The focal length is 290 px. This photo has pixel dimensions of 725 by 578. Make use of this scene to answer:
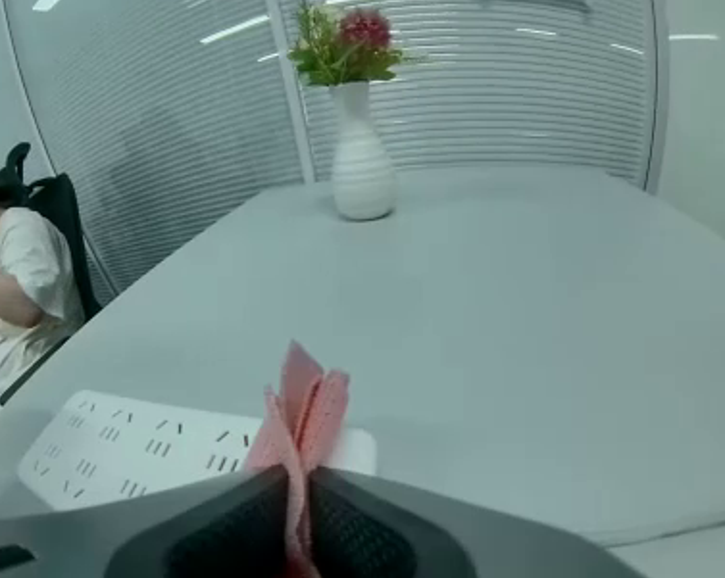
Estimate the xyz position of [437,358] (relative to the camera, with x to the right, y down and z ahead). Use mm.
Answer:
(52, 46, 196)

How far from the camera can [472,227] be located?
0.40 metres

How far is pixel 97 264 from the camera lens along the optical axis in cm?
110.0

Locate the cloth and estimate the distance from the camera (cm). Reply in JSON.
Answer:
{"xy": [299, 433], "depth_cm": 9.5}

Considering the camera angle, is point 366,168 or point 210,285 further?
point 366,168

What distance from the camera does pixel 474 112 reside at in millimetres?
769

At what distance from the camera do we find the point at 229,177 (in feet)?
2.99

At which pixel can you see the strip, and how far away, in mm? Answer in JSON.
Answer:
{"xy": [156, 440], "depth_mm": 123}

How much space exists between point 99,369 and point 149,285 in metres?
0.19

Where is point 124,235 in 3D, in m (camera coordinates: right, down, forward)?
(-1.043, -0.279, 1.041)

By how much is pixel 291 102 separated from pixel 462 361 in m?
0.86

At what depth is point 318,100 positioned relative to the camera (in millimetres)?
780

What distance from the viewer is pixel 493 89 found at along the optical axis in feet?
2.42

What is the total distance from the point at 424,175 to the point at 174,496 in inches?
31.25

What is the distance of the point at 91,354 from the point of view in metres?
0.23

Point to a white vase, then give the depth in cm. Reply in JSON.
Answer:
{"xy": [360, 169], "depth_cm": 43.0}

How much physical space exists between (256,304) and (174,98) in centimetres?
96.8

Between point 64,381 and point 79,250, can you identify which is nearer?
point 64,381

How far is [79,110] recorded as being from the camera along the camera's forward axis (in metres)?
0.76

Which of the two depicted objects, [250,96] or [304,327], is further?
[250,96]
